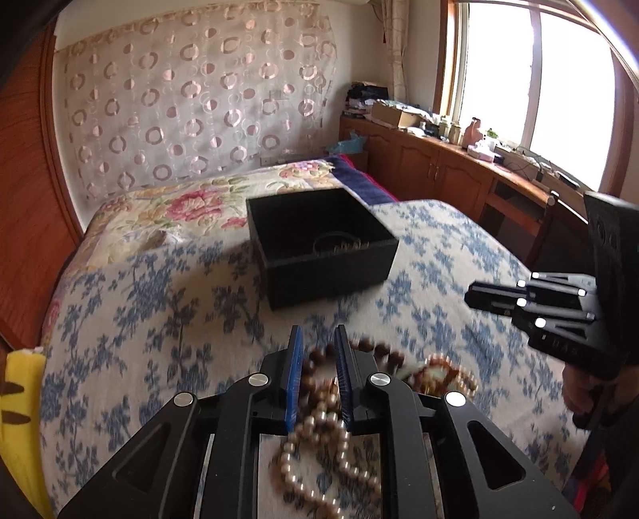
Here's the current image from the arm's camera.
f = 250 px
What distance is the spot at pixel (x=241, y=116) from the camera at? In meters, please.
1.592 meters
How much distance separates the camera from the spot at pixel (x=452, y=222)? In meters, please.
0.379 meters
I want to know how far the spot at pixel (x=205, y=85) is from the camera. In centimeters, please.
128.6 centimeters
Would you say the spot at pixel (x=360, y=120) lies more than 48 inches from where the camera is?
Yes
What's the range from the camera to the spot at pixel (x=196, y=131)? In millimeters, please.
1502 millimeters
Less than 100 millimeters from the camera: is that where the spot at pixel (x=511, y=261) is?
No
